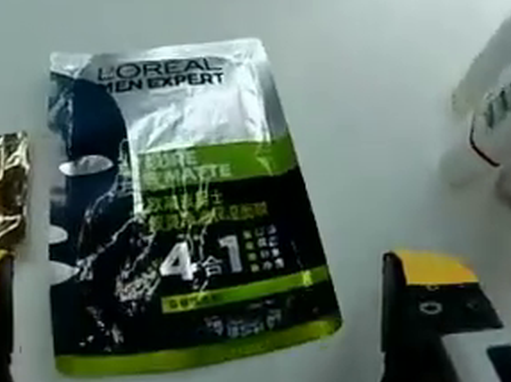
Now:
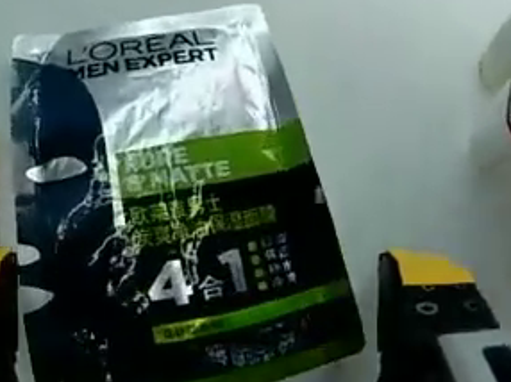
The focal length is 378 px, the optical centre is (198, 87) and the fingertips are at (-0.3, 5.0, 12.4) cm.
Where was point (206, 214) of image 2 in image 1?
[210, 206]
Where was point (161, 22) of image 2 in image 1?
[178, 49]
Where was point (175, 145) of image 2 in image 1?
[187, 149]
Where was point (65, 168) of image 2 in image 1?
[94, 164]
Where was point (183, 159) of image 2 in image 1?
[193, 161]
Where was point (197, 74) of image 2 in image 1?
[207, 93]
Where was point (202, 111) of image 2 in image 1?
[210, 123]
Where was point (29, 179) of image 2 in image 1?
[61, 172]
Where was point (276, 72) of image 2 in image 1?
[271, 95]
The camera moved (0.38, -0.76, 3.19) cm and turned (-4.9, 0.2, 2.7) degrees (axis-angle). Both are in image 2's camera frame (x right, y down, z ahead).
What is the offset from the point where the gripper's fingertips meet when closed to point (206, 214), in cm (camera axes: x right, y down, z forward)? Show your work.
In image 1: (210, 206)
Lens distortion: small
Without the rotation = (210, 206) rotated by (4.9, -0.2, -2.7) degrees = (213, 171)
Shift in y = 171 - 214 = -43 px
Pixels from centre = 171 - 87 = 84 px
Depth = (focal length * move down - pixels from centre * move ahead) / shift = (378 * (-0.76) - 84 * 3.19) / (-43) = (-287.28 - 267.96) / (-43) = -555.24 / (-43) = 12.9 cm
Right of the camera ≈ 0.3 cm
Down from the camera ≈ 4.5 cm
Offset = (right, down, depth) - fingertips = (0.3, 4.5, 12.9) - (-0.3, 5.0, 12.4) = (0.6, -0.5, 0.5) cm
Between the fingers? yes
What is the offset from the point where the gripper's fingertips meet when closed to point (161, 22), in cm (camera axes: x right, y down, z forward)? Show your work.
In image 1: (178, 49)
Lens distortion: small
Without the rotation = (178, 49) rotated by (4.9, -0.2, -2.7) degrees = (174, 17)
Shift in x = 174 - 161 = 13 px
Pixels from centre = 174 - 198 = -24 px
Depth = (focal length * move right - pixels from centre * move ahead) / shift = (378 * 0.38 - (-24) * 3.19) / 13 = (143.64 - (-76.56)) / 13 = 220.2 / 13 = 16.9 cm
Right of the camera = (x - centre x) * depth / focal length = (161 - 198) * 16.9 / 378 = -1.7 cm
Down from the camera = (y - centre y) * depth / focal length = (22 - 87) * 16.9 / 378 = -2.9 cm
Offset = (right, down, depth) - fingertips = (-1.7, -2.9, 16.9) - (-0.3, 5.0, 12.4) = (-1.4, -7.9, 4.5) cm
Between the fingers? no
